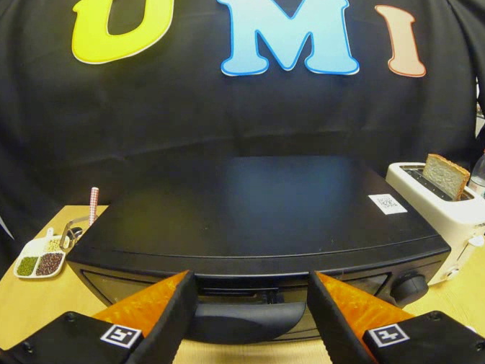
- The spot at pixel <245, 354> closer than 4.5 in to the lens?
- No.
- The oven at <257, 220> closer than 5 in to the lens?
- No.
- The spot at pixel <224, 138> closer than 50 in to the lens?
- Yes.
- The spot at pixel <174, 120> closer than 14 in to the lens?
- No.
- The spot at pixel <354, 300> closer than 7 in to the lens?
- Yes.
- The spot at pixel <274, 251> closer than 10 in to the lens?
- Yes.
